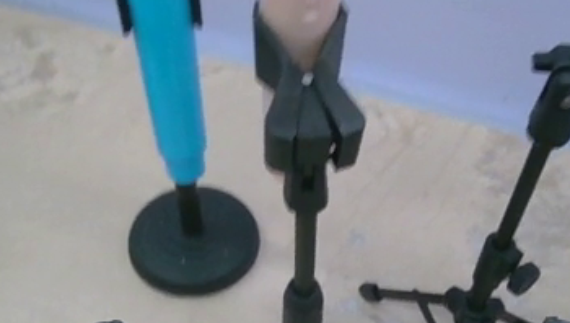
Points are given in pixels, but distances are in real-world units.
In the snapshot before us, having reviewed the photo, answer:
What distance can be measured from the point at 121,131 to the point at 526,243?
1.297 ft

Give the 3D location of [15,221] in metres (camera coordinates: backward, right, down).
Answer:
(-0.628, -0.233, 0.053)

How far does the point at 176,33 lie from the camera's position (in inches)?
15.22

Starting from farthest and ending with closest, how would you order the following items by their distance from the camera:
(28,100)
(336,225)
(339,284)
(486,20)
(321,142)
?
(28,100)
(486,20)
(336,225)
(339,284)
(321,142)

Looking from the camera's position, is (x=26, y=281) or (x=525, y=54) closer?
(x=26, y=281)

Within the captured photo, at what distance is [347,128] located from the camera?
282 mm

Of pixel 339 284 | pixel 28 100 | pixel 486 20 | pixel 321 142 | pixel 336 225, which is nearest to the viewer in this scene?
pixel 321 142

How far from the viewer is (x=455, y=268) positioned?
0.59 m

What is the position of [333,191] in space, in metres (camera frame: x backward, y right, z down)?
(-0.651, 0.045, 0.029)

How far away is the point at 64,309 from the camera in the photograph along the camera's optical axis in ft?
1.86

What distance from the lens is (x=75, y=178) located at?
2.166 ft

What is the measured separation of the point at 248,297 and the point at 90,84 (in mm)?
306

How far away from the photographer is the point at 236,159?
0.68 meters

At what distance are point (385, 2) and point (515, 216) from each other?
37.1 centimetres

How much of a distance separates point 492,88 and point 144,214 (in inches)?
14.52

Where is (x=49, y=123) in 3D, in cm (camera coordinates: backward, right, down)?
(-70.9, -22.6, -3.5)

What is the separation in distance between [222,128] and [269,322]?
223mm

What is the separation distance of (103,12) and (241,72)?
0.18 m

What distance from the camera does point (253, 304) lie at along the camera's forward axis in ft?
1.87

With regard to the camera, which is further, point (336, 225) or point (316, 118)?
point (336, 225)

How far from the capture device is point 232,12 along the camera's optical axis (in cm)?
77.8

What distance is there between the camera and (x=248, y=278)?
586 millimetres

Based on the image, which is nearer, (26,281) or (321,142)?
(321,142)
